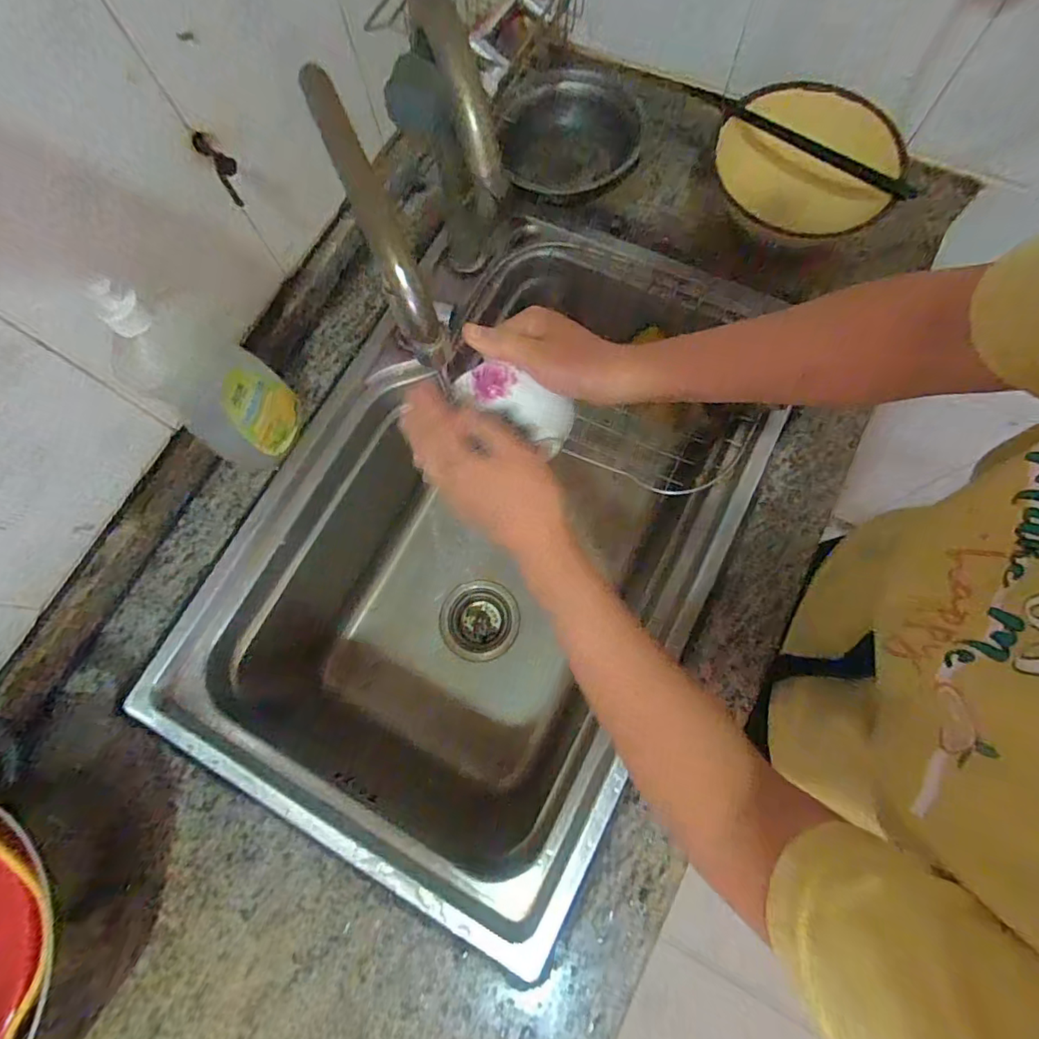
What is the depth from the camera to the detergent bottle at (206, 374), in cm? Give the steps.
Opposite edges: (87, 287), (290, 449)
Physical size parallel to the image plane ≈ 22.9 cm
Size in the image = sqrt((290 - 87)^2 + (449 - 287)^2) = 260 px
Focal length ≈ 520 px
Depth = focal length * physical size / size in the image = 520 * 22.9 / 260 = 45.8 cm
